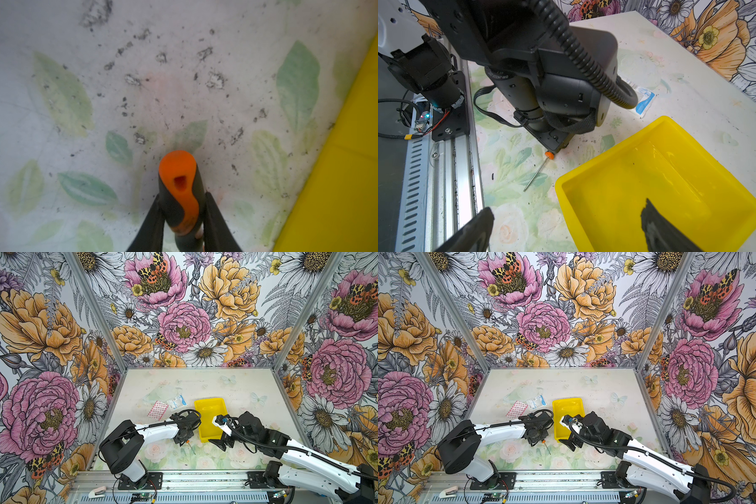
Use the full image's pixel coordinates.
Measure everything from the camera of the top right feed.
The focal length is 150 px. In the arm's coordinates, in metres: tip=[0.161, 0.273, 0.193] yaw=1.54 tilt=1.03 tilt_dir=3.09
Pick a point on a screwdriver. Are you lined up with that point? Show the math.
Screwdriver: pixel (537, 173)
Going straight down, the gripper lands at: (564, 222)
Offset right in the picture: about -0.051 m
Offset up in the picture: about 0.079 m
Picture right, in the arm's axes = (cos(yaw), sin(yaw)) = (cos(1.54), sin(1.54)) = (0.031, 1.000)
Picture up, in the arm's axes = (-sin(yaw), cos(yaw)) = (-1.000, 0.031)
Move = offset right * picture right + offset up * picture up = -0.051 * (0.031, 1.000) + 0.079 * (-1.000, 0.031) = (-0.081, -0.049) m
Goal = tip + move = (0.161, 0.273) + (-0.081, -0.049) = (0.080, 0.224) m
Length of the move = sqrt((-0.081)^2 + (-0.049)^2) = 0.095 m
Lined up (within 0.02 m)? 0.095 >= 0.02, so no
